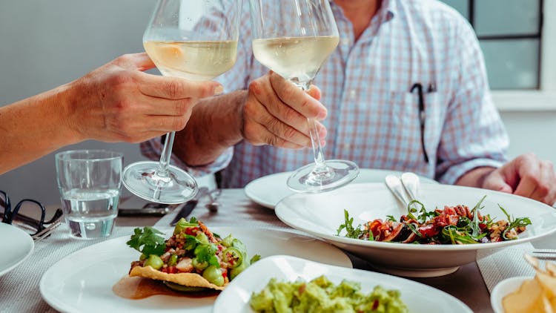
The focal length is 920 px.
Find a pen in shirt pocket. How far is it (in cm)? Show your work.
Pixel: (422, 110)
Edges: (422, 84), (425, 162)
Span in pixels = √((425 - 422)² + (162 - 84)²) = 78 px
Actual span ≈ 14.2 cm
Depth = focal length × actual span / span in pixels = 920 × 14.2 / 78 = 167.5 cm
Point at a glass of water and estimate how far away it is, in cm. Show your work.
Pixel: (90, 190)
Edges: (87, 150), (92, 238)
Span in pixels = √((92 - 87)² + (238 - 150)²) = 88 px
Actual span ≈ 10.5 cm
Depth = focal length × actual span / span in pixels = 920 × 10.5 / 88 = 109.8 cm
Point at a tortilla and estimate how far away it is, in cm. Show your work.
Pixel: (175, 277)
Edges: (131, 270), (225, 286)
Span in pixels = √((225 - 131)² + (286 - 270)²) = 95 px
Actual span ≈ 9.0 cm
Depth = focal length × actual span / span in pixels = 920 × 9.0 / 95 = 87.2 cm
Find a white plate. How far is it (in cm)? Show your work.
Pixel: (280, 189)
Edges: (246, 192), (434, 180)
Span in pixels = √((434 - 246)² + (192 - 180)²) = 188 px
Actual span ≈ 25.7 cm
Depth = focal length × actual span / span in pixels = 920 × 25.7 / 188 = 125.8 cm
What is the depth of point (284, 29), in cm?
98.4
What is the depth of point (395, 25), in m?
1.69
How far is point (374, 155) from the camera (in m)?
1.65
